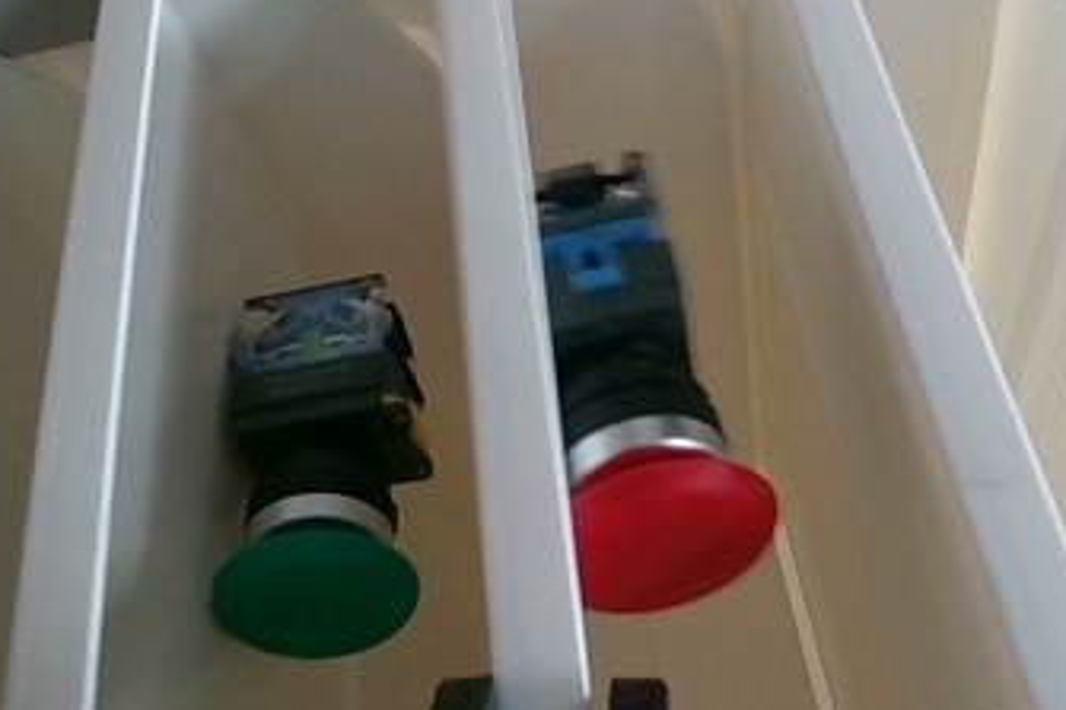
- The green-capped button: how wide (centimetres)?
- 3.8 centimetres
